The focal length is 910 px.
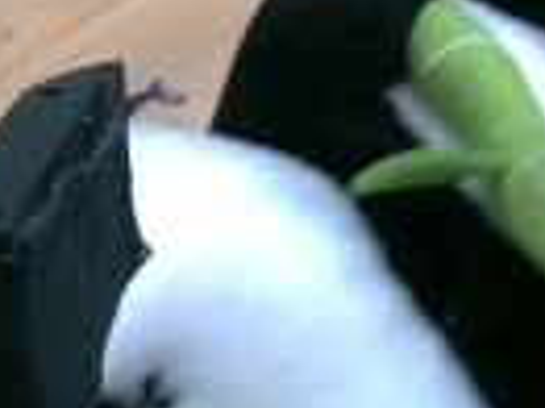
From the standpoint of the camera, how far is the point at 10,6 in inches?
11.80

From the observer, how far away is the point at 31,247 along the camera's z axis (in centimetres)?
7.1

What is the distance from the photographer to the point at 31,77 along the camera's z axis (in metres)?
0.284

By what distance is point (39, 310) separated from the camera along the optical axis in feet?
0.242

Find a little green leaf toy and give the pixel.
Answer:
(526, 185)

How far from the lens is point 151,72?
299 mm

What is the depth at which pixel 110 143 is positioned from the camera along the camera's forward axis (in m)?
0.089

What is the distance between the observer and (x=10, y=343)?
73 millimetres
